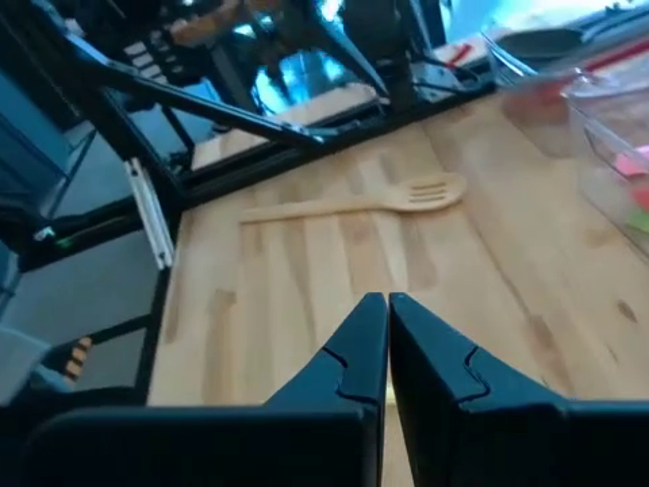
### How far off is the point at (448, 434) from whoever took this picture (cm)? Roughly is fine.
6 centimeters

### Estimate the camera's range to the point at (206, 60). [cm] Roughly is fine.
158 centimeters

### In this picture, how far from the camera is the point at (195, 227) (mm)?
636 millimeters

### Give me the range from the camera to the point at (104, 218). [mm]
712 millimeters

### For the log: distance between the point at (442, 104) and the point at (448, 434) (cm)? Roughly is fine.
60 centimeters

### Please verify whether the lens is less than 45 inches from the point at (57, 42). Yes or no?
yes

